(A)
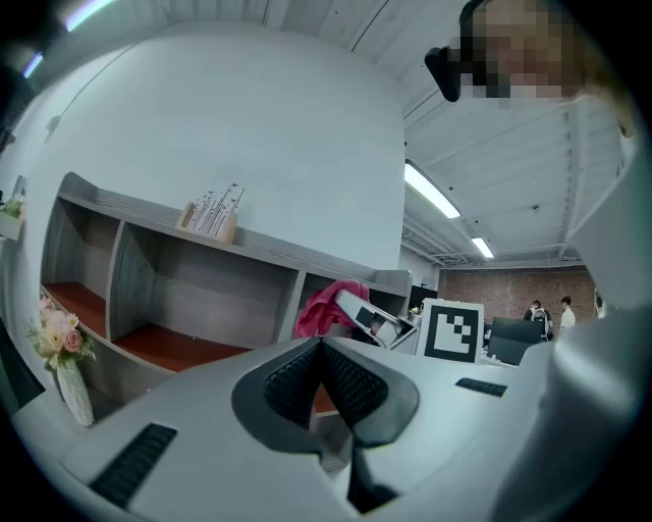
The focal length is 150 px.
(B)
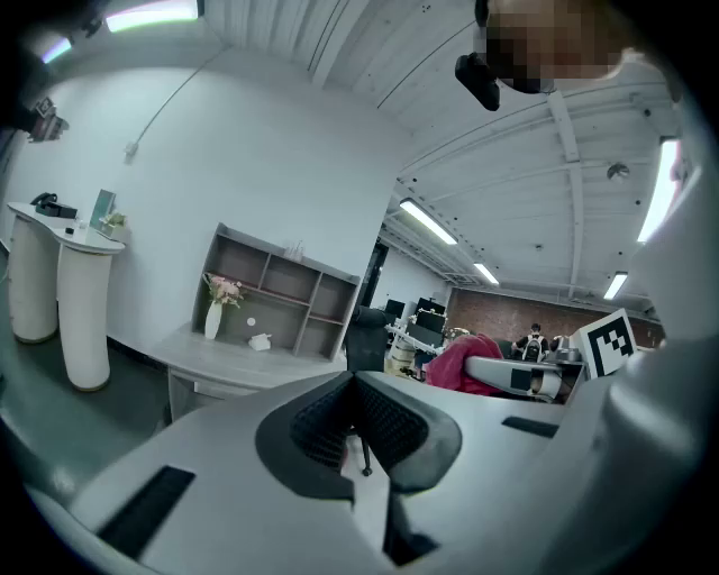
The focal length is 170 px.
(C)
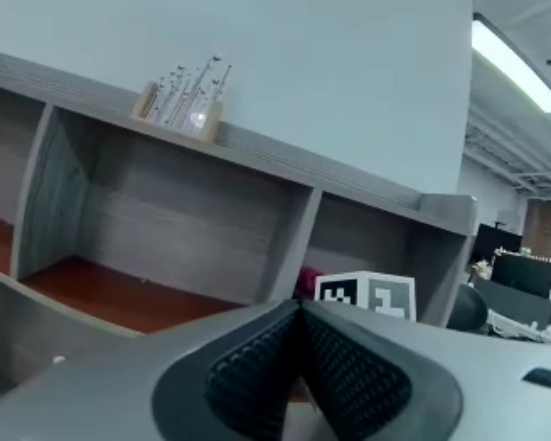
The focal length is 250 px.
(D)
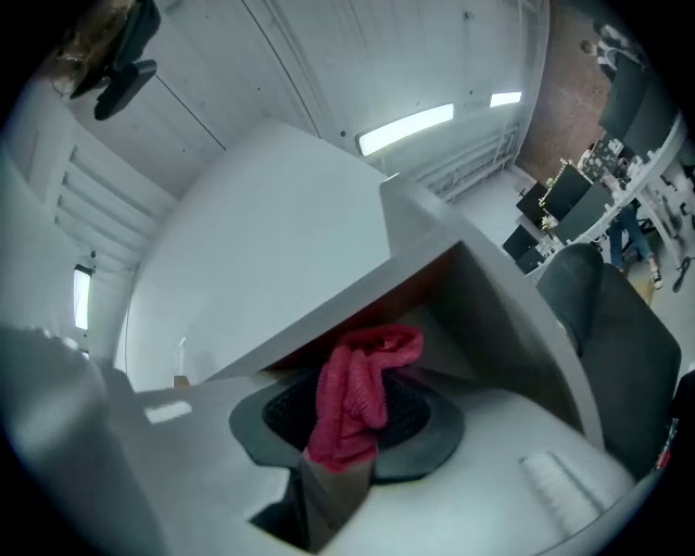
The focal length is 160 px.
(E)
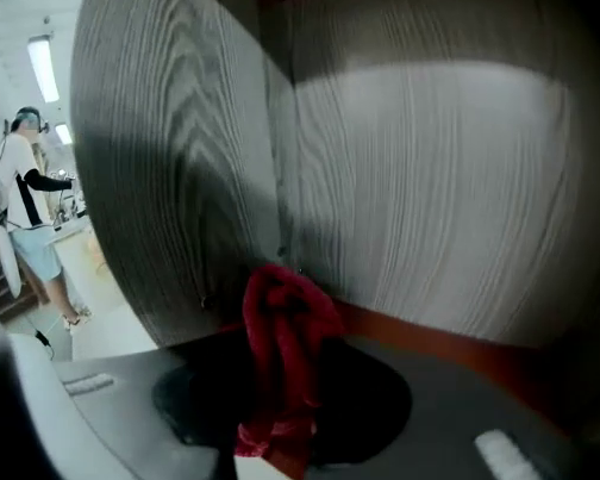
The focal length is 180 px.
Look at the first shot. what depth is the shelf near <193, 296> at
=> 10.6 inches
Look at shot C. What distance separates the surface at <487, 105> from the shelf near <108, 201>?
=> 129.4 inches
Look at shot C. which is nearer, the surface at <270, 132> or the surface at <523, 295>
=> the surface at <270, 132>
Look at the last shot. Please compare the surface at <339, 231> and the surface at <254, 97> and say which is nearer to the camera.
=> the surface at <254, 97>
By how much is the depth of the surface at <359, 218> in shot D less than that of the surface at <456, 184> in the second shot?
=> 61.5 inches
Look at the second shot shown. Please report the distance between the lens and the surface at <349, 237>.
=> 46.3 inches
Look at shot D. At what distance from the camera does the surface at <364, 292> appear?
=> 2.7 inches
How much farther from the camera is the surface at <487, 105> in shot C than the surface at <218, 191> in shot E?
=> 76.5 inches
